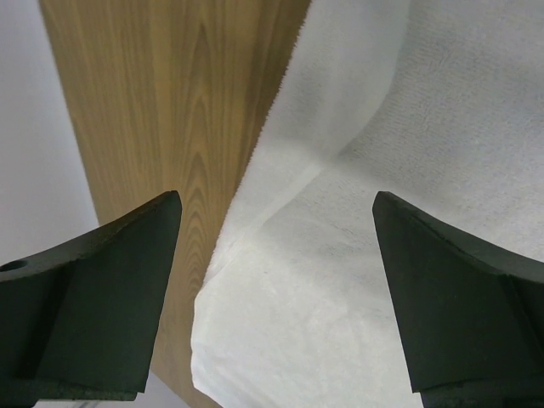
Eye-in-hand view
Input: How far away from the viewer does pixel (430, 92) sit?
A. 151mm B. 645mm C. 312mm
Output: A. 151mm
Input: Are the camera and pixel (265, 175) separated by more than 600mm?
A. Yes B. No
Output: B. No
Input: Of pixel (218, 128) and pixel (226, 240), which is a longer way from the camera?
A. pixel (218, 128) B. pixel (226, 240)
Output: B. pixel (226, 240)
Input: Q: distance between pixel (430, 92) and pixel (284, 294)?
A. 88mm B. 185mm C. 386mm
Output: B. 185mm
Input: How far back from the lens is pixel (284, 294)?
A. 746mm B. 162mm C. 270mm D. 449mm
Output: C. 270mm
